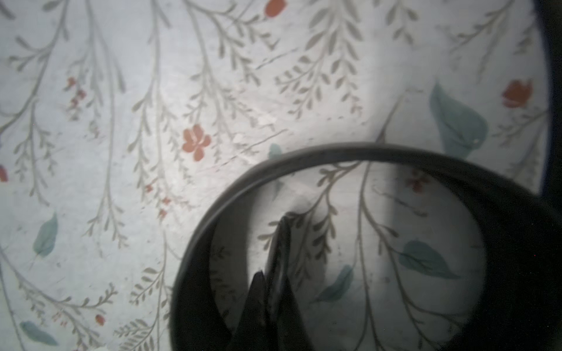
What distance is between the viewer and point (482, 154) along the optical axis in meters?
0.088

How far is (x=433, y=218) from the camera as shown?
0.307 ft

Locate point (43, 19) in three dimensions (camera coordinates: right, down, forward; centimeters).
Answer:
(-10.1, -6.2, 8.6)

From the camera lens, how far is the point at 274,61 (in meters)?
0.085

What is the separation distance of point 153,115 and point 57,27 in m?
0.053

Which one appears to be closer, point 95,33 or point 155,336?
point 95,33

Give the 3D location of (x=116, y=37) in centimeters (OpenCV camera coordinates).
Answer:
(-6.9, -5.5, 8.6)

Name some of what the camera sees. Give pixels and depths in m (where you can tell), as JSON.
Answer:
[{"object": "black belt", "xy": [349, 149]}, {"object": "floral tabletop", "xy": [121, 170], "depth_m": 0.096}]

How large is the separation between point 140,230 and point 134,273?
2.4 cm

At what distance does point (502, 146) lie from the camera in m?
0.087

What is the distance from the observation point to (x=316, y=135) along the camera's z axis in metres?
0.090

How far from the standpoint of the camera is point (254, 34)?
84mm

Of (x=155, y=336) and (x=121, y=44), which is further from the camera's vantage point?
(x=155, y=336)

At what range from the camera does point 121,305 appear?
0.110 meters

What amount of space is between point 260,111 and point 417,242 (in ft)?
0.313

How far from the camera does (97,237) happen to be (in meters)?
0.103

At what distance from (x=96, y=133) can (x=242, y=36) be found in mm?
81
